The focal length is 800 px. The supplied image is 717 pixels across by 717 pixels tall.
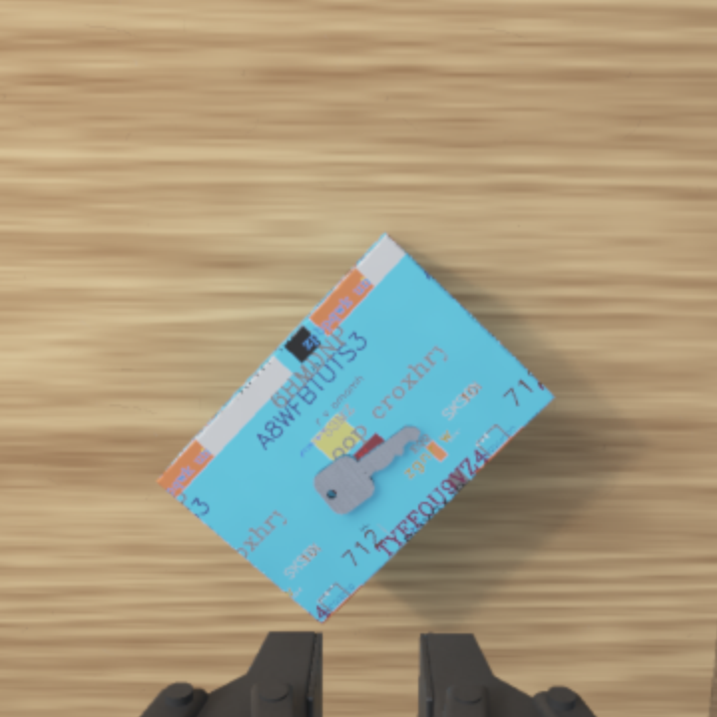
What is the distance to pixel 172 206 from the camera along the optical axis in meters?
0.374

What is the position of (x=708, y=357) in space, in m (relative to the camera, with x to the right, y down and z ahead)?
(0.168, 0.000, 0.379)

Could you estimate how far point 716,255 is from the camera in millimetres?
371

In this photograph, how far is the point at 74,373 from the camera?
38.9 centimetres

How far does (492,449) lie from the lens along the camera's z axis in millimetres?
308

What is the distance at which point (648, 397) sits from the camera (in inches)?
15.08

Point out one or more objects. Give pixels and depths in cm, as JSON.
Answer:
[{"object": "box", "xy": [351, 405], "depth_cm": 30.6}, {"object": "key", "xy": [357, 473], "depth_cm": 30.7}]

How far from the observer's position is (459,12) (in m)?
0.357

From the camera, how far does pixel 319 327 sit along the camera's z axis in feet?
0.989

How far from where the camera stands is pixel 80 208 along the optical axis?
1.232 ft
